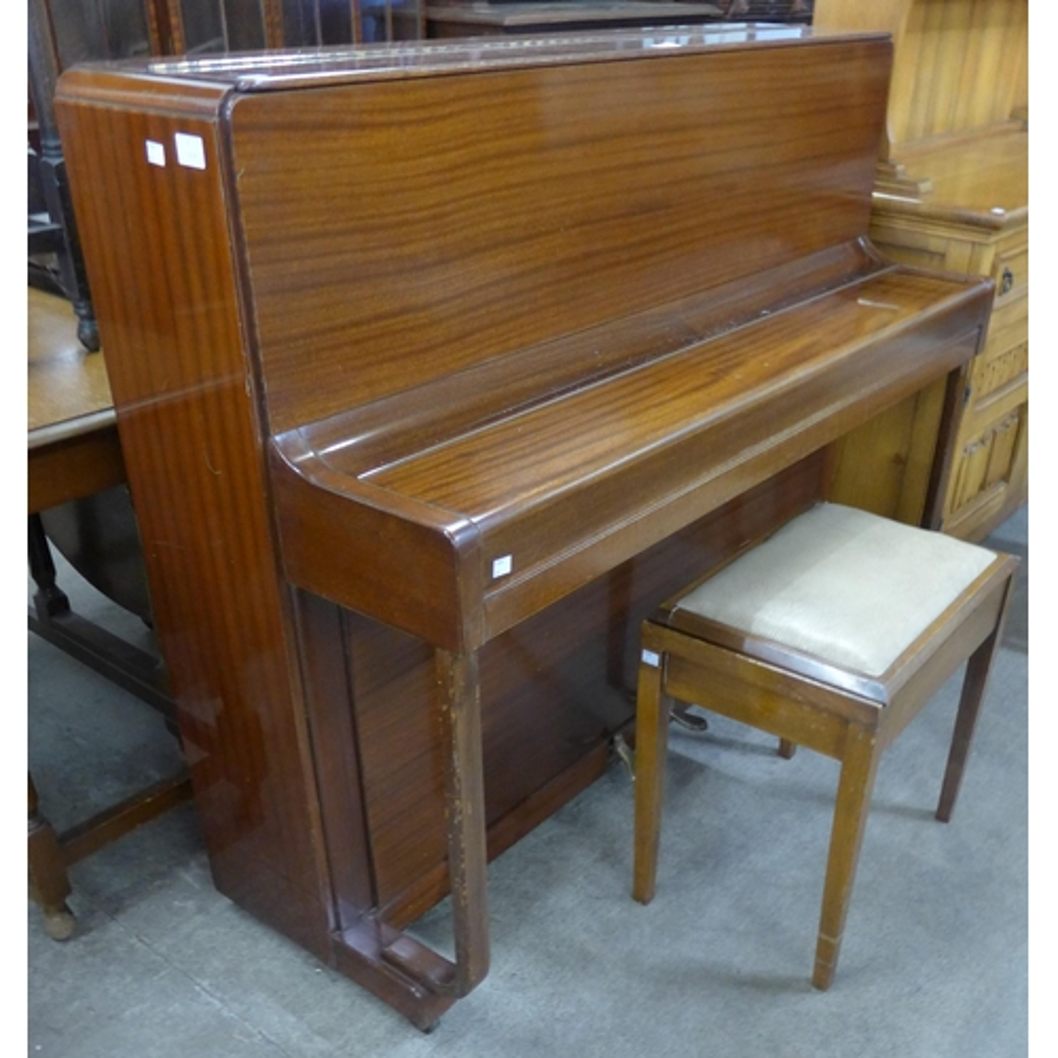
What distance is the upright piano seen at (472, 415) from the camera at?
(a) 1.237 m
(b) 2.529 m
b
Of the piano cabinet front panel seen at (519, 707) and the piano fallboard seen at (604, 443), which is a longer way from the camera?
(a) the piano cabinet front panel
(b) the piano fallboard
a
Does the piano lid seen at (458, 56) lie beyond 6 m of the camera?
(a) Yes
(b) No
b
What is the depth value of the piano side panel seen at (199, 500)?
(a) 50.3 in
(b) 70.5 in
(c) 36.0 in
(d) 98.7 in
d
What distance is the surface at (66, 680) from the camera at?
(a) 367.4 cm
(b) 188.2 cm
a
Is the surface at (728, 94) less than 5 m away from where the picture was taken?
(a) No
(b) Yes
b
